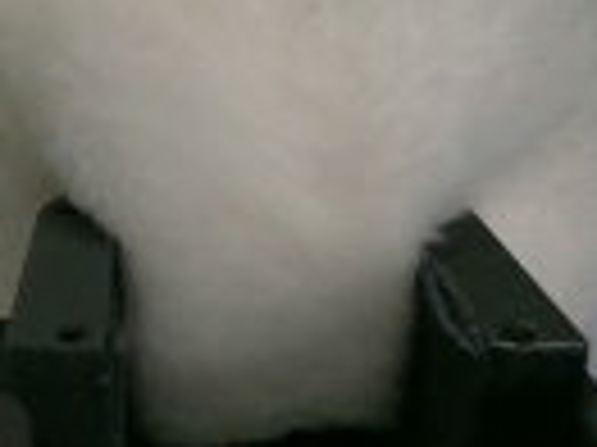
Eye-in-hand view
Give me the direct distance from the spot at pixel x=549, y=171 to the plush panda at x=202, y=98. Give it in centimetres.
4.4 centimetres
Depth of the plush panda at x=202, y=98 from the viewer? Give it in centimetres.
10.4 centimetres
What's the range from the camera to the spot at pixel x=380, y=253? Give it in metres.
0.092 metres
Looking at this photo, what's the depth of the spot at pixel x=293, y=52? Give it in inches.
4.1 inches
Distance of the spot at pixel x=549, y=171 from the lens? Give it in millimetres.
123 millimetres
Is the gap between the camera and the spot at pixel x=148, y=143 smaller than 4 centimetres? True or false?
False
